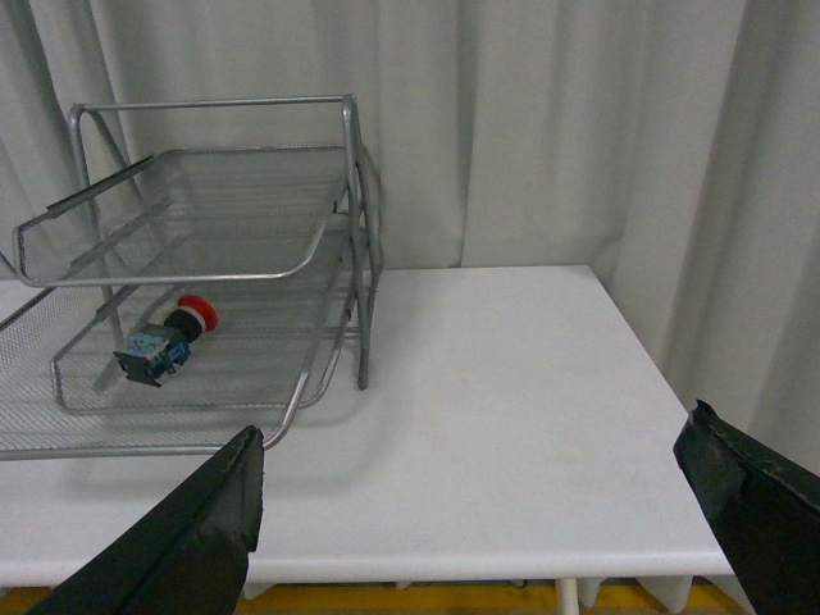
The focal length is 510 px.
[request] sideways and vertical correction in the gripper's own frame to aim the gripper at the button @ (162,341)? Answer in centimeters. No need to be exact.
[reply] Left 21 centimeters, down 16 centimeters
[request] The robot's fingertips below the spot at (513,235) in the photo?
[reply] Yes
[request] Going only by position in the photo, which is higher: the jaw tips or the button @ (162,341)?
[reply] The button @ (162,341)
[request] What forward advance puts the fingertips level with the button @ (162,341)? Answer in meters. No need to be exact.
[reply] About 0.27 meters
